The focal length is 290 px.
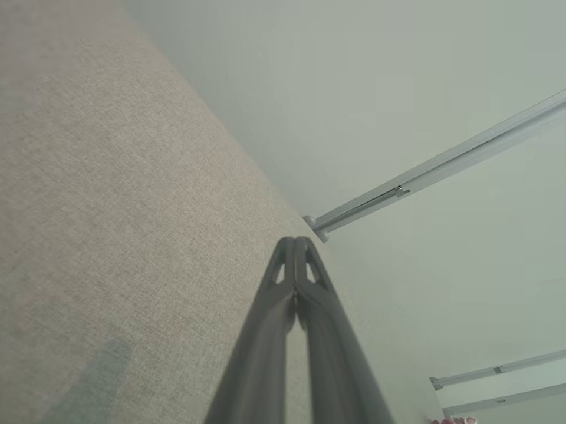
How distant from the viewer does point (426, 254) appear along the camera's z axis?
2.822 ft

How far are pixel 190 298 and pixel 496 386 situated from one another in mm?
1397

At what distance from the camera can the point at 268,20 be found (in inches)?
23.08

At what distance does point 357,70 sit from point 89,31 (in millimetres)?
511

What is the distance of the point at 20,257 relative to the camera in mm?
132

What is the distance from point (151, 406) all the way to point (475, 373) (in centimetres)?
143.5

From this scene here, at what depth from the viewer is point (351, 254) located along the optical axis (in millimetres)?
899

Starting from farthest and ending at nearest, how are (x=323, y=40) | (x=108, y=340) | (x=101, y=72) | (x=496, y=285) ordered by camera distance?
(x=496, y=285) > (x=323, y=40) > (x=101, y=72) > (x=108, y=340)

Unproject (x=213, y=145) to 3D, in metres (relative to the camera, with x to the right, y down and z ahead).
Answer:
(-0.076, -0.073, 0.327)

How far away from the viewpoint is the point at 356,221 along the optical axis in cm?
83.3

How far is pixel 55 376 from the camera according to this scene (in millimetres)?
122

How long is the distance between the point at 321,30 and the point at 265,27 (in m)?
0.114

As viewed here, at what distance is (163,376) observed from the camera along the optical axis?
15.6 centimetres

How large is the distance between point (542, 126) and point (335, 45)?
1.631 feet

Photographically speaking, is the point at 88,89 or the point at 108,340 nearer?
the point at 108,340

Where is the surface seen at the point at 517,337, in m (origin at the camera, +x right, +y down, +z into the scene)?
(0.886, 0.472, 0.986)

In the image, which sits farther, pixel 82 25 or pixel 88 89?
pixel 82 25

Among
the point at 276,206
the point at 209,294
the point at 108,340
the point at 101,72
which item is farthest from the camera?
the point at 276,206

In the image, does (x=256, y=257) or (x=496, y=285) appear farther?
(x=496, y=285)

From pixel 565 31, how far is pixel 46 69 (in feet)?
2.660

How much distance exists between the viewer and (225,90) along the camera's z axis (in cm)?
66.7

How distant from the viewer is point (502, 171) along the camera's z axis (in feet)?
2.256

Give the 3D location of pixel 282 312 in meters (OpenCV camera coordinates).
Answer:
(0.000, 0.026, 0.074)
